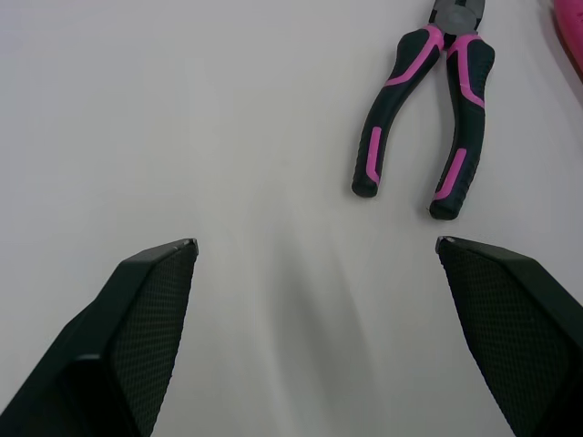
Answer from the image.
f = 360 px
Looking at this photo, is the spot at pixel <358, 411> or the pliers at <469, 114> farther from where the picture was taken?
the pliers at <469, 114>
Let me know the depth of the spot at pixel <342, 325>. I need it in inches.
6.1 inches
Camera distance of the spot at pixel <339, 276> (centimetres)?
16.2 centimetres
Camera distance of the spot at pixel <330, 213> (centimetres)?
17.3 centimetres
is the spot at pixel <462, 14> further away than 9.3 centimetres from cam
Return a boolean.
true
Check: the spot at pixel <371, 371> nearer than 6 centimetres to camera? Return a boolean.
false
